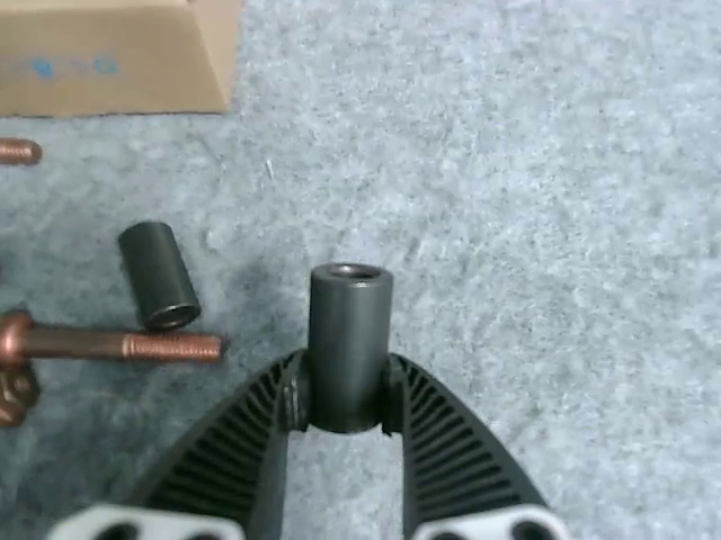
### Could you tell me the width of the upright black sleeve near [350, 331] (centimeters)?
The upright black sleeve near [350, 331]: about 1.9 centimeters.

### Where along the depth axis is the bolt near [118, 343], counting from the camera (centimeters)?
About 16.4 centimeters.

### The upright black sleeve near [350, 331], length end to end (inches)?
close to 1.6 inches

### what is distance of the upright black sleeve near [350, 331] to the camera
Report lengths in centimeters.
Estimated at 11.3 centimeters.

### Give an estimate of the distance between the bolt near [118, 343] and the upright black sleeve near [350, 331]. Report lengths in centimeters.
About 9.3 centimeters apart.

